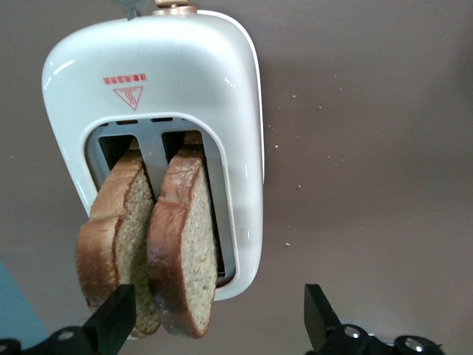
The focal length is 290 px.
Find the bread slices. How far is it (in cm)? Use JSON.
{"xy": [151, 245], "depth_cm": 14.2}
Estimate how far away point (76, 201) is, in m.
0.407
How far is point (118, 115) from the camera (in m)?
0.168
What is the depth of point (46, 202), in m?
0.411
